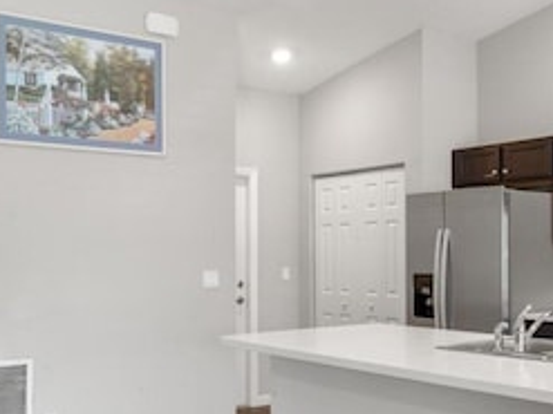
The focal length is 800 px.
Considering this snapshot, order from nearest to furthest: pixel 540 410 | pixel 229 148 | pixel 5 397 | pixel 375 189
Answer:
1. pixel 540 410
2. pixel 5 397
3. pixel 229 148
4. pixel 375 189

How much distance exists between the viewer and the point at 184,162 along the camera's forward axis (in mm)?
5071

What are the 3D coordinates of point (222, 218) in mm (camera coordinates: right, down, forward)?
(-336, 81, 5216)

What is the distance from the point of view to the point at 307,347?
3.21 m

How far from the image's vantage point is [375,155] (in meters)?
6.08

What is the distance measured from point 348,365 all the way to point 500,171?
9.81ft

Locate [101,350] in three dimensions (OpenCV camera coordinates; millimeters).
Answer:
(-1005, 840, 4695)

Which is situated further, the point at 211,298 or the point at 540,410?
the point at 211,298

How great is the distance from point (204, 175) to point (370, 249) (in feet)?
5.51

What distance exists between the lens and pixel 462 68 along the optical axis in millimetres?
5941

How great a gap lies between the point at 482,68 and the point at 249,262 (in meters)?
2.39

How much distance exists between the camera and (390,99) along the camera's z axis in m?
5.98

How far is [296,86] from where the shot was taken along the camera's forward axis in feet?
22.2

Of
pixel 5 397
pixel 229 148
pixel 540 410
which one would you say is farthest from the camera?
pixel 229 148

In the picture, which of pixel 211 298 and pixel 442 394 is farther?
pixel 211 298

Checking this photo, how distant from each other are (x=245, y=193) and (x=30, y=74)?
2.43 metres

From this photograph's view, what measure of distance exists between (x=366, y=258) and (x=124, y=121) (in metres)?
2.30

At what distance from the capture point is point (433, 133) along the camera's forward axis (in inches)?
225

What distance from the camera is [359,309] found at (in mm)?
6260

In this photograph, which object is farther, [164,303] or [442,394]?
[164,303]

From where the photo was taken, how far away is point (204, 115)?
5162 millimetres

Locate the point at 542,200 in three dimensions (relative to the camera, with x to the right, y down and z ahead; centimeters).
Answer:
(173, -4, 509)

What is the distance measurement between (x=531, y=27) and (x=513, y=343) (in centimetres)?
323
